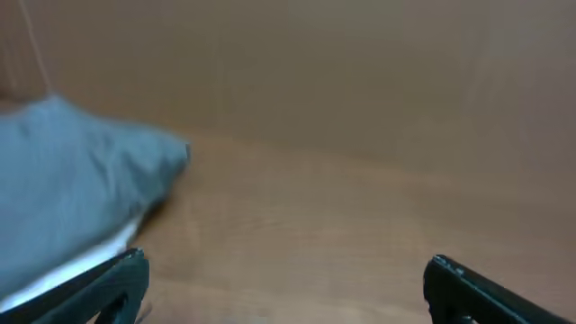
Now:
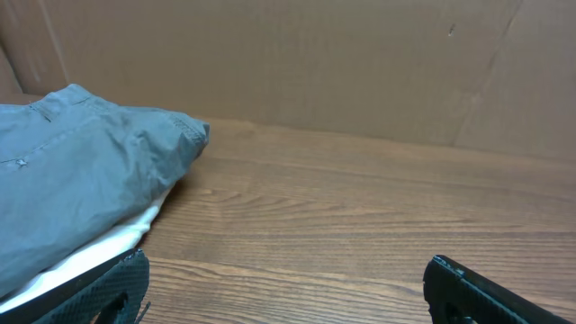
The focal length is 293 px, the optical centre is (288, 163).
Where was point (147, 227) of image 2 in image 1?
[123, 245]
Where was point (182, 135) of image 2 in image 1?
[163, 156]
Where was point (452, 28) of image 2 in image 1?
[428, 58]
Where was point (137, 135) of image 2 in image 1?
[118, 156]
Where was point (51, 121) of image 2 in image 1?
[33, 139]
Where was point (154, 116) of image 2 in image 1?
[137, 137]
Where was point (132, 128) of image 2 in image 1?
[114, 149]
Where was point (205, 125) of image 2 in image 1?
[187, 145]
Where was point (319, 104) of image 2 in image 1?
[302, 124]
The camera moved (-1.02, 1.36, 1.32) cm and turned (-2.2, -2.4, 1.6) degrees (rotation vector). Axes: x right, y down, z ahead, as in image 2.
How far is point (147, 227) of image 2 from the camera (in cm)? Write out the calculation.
Match in image 1: (123, 245)
Lens distortion: small
With the camera's turn undone = (123, 245) rotated by (2.2, 2.4, -1.6) degrees = (142, 236)
Parallax in y = 236 - 227 = 9 px, too small to triangulate
Depth by eye ≈ 29.8 cm
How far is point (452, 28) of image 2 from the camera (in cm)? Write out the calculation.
Match in image 1: (428, 58)
Lens distortion: small
With the camera's turn undone = (428, 58) rotated by (2.2, 2.4, -1.6) degrees = (442, 39)
Parallax in y = 39 - 28 = 11 px
Pixels from centre = 39 - 163 = -124 px
Depth = (focal length · move down - pixels from centre · move ahead) / parallax = (293 · 1.36 - (-124) · 1.32) / 11 = (398.48 - (-163.68)) / 11 = 562.16 / 11 = 51.1 cm
